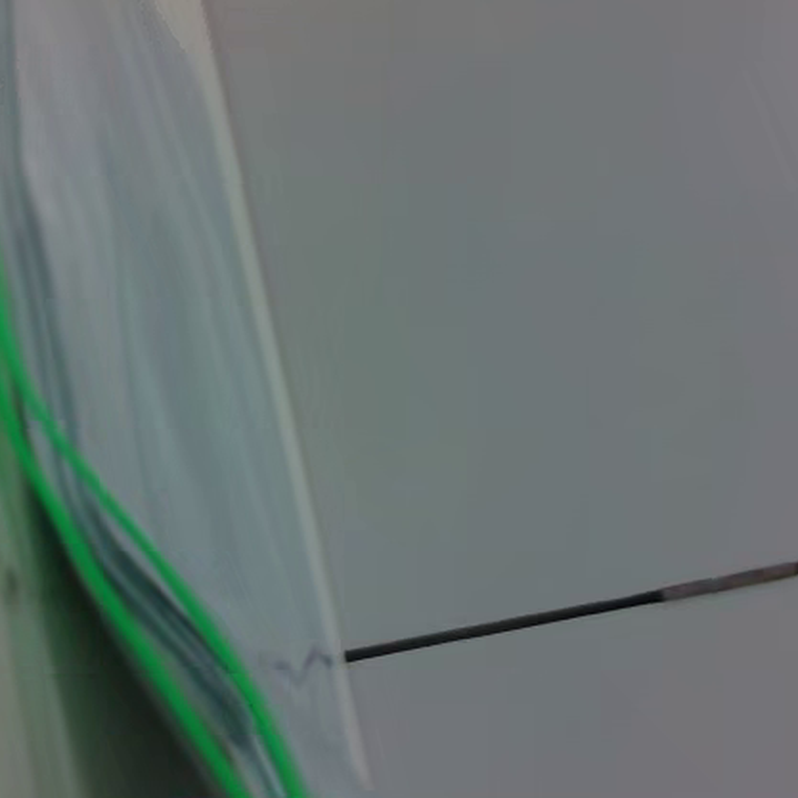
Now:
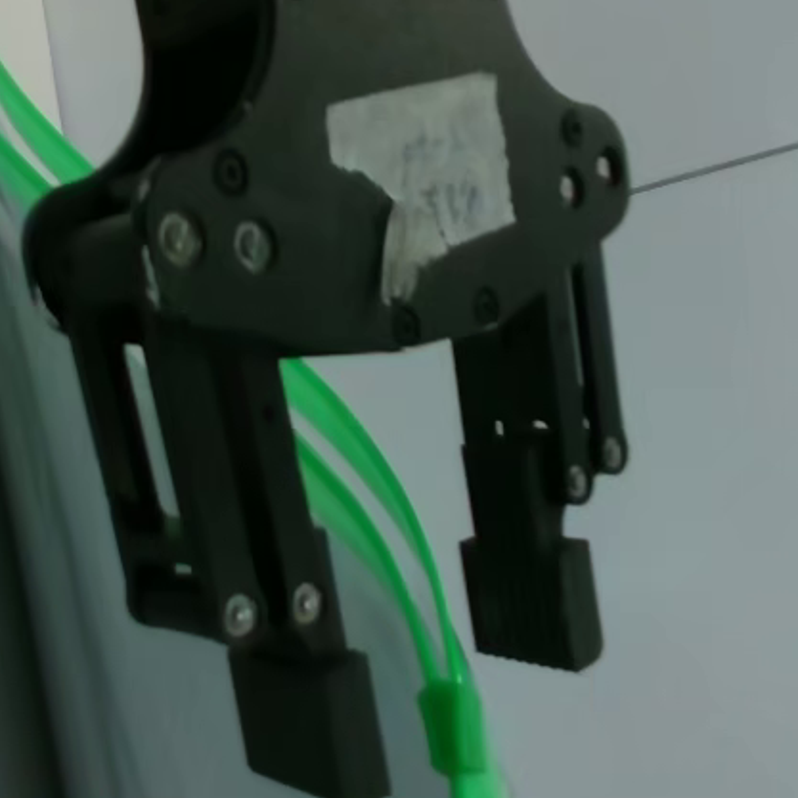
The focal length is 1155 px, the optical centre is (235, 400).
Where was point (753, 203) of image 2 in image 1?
out of view
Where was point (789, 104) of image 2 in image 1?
out of view
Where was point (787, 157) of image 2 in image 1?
out of view
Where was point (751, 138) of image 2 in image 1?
out of view
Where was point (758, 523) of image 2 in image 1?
out of view
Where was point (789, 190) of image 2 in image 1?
out of view
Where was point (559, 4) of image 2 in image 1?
out of view
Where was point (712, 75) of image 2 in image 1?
out of view
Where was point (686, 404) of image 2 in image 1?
out of view
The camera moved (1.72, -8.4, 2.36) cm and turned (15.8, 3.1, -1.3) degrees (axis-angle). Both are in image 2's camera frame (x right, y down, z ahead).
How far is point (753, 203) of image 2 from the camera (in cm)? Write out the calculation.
Match in image 1: out of view, so can't triangulate
Depth by eye ≈ 50.7 cm
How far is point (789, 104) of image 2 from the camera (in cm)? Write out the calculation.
Match in image 1: out of view, so can't triangulate
Depth by eye ≈ 51.4 cm
